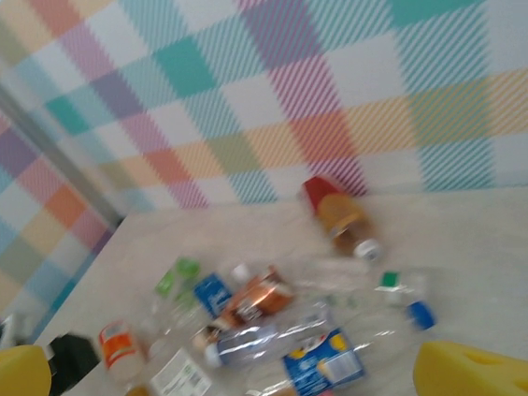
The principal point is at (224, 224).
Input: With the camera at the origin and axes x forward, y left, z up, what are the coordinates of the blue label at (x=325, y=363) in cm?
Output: (40.1, -11.1, -15.3)
